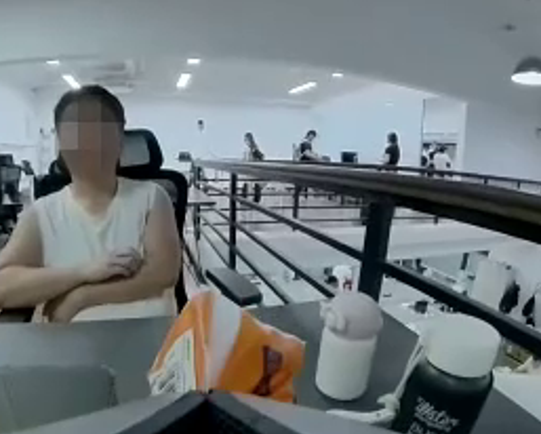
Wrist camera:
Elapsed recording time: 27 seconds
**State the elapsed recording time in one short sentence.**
The elapsed recording time is 27 seconds.

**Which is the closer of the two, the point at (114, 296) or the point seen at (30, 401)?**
point seen at (30, 401)

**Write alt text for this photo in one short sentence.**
A person in a sleeveless white top sits with folded arms at a table with an orange and white packet and two bottles, beside a railing in a bright open office.

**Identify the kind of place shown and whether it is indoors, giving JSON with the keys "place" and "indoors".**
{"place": "open office with an upper level", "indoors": true}

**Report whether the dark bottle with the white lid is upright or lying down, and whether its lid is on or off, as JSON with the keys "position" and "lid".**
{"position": "upright", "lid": "on"}

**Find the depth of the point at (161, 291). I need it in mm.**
770

